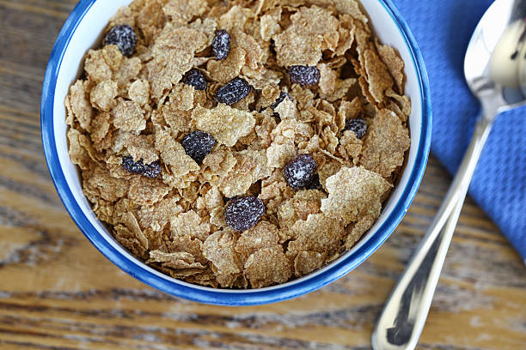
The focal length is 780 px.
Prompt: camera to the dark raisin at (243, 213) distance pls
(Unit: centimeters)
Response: 25.4 centimeters

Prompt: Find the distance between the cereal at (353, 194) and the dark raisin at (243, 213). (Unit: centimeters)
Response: 3.7 centimeters

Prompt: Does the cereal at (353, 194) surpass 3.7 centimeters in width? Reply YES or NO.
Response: NO

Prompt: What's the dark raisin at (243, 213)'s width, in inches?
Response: 0.4 inches

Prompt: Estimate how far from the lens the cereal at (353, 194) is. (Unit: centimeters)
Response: 25.3 centimeters

